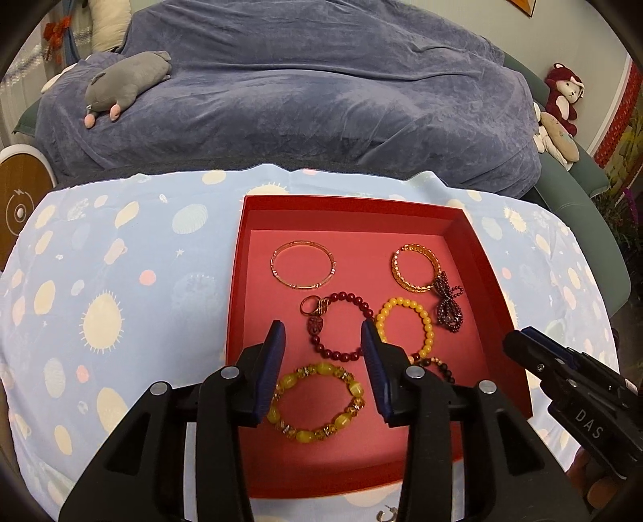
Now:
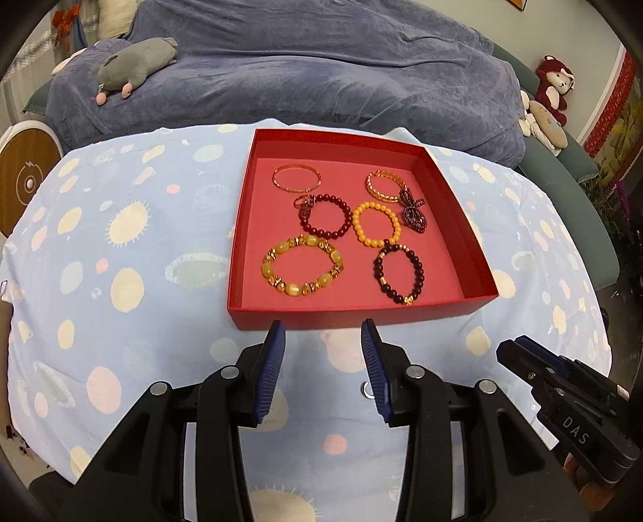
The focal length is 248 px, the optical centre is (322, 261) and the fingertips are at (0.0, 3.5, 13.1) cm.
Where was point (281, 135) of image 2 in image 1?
[279, 203]
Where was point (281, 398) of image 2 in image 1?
out of view
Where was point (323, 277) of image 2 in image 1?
[340, 419]
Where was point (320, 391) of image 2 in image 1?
out of view
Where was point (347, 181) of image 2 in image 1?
[368, 264]
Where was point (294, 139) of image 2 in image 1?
[297, 207]
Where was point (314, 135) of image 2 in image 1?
[323, 201]
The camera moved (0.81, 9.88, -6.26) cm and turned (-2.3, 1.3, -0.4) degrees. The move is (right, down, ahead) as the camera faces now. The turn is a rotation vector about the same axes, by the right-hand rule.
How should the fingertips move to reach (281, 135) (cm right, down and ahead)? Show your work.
Same point in image 1: (279, 203)
Lens distortion: too large to triangulate
Depth ≈ 29.0 cm
Right of the camera ≈ -5.3 cm
Down from the camera ≈ -16.3 cm
From the fingertips = (right, down, depth) - fingertips = (-5.3, -16.3, 29.0) - (0.0, 3.5, 13.1) = (-5.3, -19.8, 15.9) cm
Would the fingertips close on that exact spot? no
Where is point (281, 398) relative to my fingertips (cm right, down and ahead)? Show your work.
Same point in image 1: out of view, so can't triangulate
Depth ≈ 17.1 cm
Right of the camera ≈ -3.2 cm
Down from the camera ≈ 10.8 cm
From the fingertips = (right, down, depth) - fingertips = (-3.2, 10.8, 17.1) - (0.0, 3.5, 13.1) = (-3.2, 7.3, 4.0) cm
Would the fingertips close on that exact spot? no
